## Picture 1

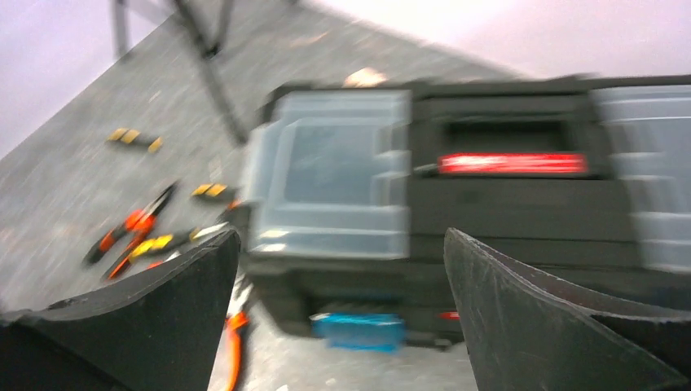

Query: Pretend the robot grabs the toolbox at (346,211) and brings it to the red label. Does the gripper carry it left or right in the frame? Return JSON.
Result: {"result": "right"}
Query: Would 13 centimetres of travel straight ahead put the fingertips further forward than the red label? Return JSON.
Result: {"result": true}
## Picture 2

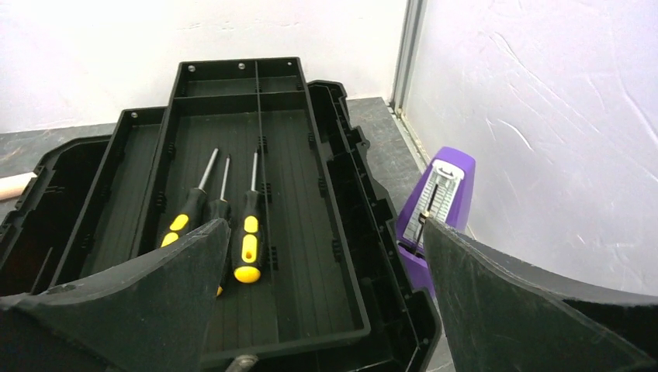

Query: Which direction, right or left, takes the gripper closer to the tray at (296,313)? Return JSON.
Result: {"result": "left"}
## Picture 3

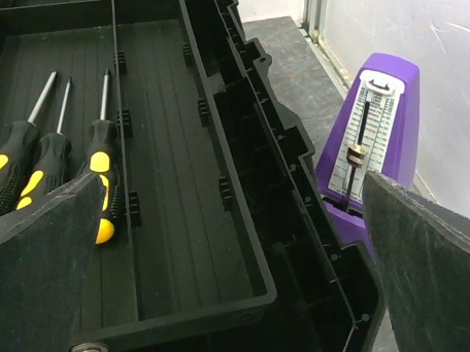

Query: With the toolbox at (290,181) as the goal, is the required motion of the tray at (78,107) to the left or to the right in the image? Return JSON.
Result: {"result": "right"}
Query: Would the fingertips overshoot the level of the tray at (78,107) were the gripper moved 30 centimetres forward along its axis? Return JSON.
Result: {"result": true}
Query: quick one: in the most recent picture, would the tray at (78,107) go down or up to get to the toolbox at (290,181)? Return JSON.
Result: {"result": "down"}
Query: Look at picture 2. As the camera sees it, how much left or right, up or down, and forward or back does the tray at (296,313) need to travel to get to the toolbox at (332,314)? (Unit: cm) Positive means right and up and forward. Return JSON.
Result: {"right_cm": 2.6, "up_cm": -0.1, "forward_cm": 0.1}
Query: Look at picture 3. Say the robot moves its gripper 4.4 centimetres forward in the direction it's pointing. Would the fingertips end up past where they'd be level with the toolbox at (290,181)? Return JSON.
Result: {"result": false}
